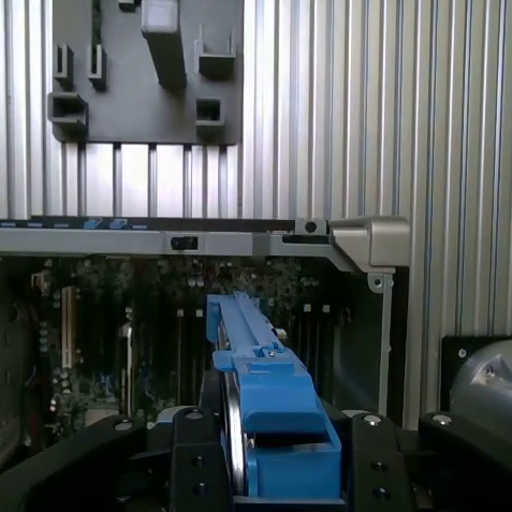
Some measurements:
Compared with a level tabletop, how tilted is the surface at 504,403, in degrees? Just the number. 83
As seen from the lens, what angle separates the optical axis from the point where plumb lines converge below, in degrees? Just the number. 7
